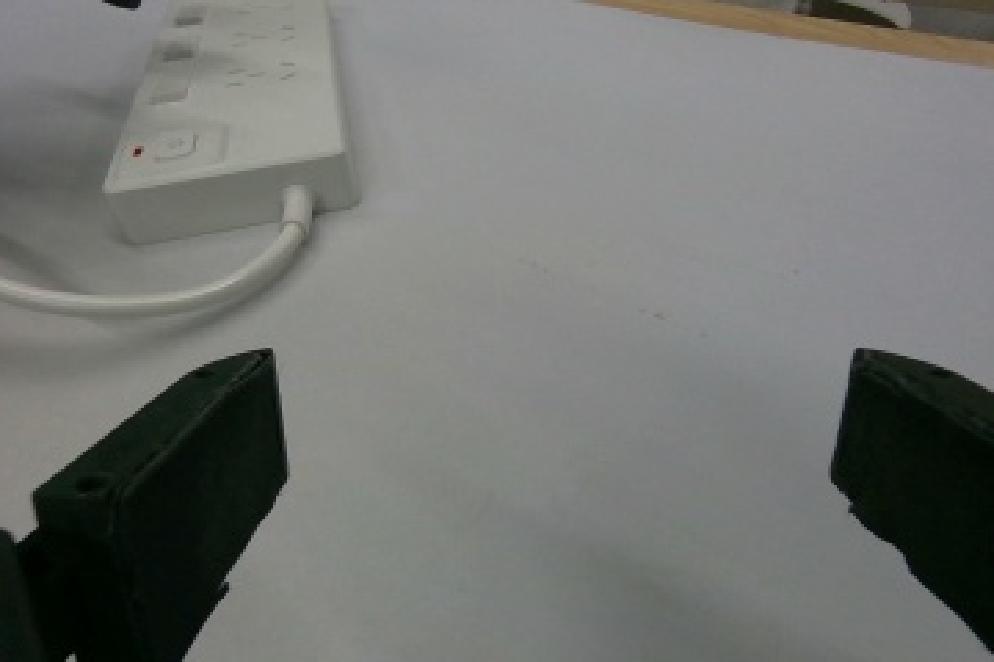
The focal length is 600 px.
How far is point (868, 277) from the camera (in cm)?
19.7
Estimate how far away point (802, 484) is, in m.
0.148
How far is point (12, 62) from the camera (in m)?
0.345
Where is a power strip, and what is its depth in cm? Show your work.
Location: (236, 131)
Edges: (126, 128), (338, 92)
Size in pixels = sqrt((338 - 126)^2 + (128 - 92)^2) = 215 px
Physical size ≈ 8.4 cm
Depth = focal length * physical size / size in pixels = 600 * 8.4 / 215 = 23.4 cm
